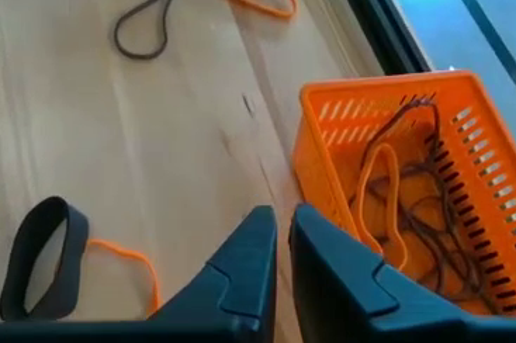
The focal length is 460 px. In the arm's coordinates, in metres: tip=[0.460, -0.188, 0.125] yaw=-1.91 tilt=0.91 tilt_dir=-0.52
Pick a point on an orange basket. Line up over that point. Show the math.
Orange basket: at (447, 203)
Spot straight below the gripper: (204, 317)
Error right in the image ≈ 0.141 m
Error up in the image ≈ 0.069 m
Image right, in the arm's axes = (cos(yaw), sin(yaw)) = (cos(-1.91), sin(-1.91)) = (-0.333, -0.943)
Image up, in the arm's axes = (-sin(yaw), cos(yaw)) = (0.943, -0.333)
Move = error right × image right + error up × image up = 0.141 × (-0.333, -0.943) + 0.069 × (0.943, -0.333) = (0.018, -0.156) m
Goal = tip + move = (0.460, -0.188) + (0.018, -0.156) = (0.478, -0.344) m
Distance to move = √(0.018² + (-0.156)²) = 0.157 m
Lined up before moving (within 0.02 m)? 0.157 ≥ 0.02, so no
